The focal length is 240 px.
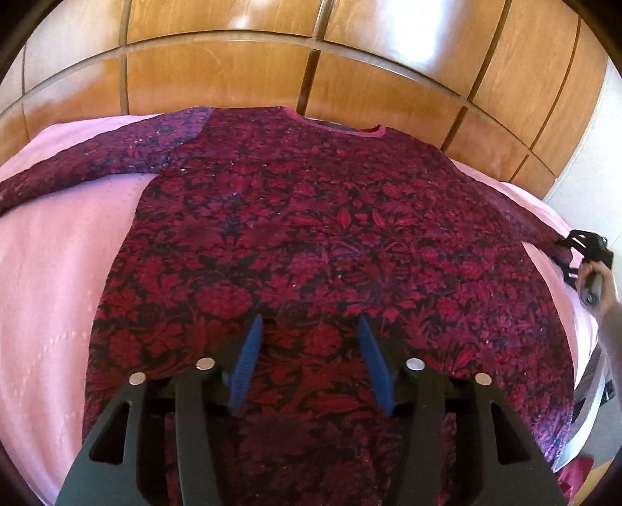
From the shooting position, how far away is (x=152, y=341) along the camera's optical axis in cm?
8.7

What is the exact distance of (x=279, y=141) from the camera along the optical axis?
234mm

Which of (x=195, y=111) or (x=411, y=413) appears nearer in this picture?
(x=411, y=413)

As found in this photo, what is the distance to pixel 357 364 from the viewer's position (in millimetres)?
104

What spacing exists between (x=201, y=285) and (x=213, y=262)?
1.6cm

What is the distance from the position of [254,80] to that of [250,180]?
310mm

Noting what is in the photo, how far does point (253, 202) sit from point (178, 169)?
0.258ft

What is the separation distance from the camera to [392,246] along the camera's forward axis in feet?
0.518

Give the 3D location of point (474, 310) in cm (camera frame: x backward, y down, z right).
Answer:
(-13.9, 3.6, 11.5)

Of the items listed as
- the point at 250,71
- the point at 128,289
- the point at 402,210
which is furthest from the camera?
the point at 250,71

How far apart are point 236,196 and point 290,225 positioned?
0.047 metres

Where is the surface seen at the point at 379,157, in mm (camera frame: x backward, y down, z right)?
(-254, -117, 78)

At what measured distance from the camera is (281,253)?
13.6 centimetres

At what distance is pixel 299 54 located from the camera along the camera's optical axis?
1.010ft

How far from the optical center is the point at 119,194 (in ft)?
0.518

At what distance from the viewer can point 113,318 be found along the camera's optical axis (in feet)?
0.282

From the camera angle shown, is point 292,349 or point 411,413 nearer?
point 411,413
